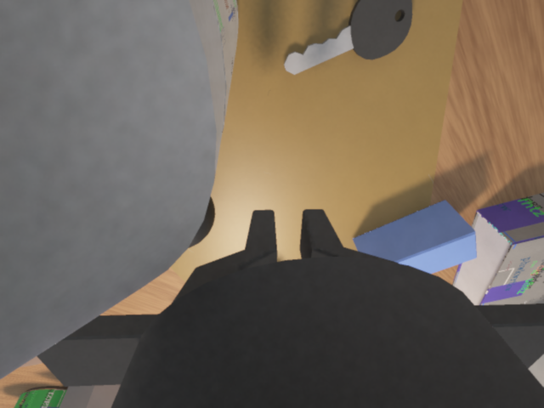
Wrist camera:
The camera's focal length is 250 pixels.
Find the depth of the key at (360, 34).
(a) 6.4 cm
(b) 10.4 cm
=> (b)
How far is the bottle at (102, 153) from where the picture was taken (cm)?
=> 1.5 cm
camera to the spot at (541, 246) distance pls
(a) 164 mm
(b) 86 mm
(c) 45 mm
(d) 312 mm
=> (a)
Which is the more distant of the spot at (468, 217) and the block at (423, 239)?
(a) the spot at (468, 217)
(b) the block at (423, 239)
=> (a)
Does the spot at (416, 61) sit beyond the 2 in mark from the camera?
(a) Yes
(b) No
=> (a)
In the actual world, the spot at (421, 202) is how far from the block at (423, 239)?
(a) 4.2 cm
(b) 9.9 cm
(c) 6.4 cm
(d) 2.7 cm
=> (d)
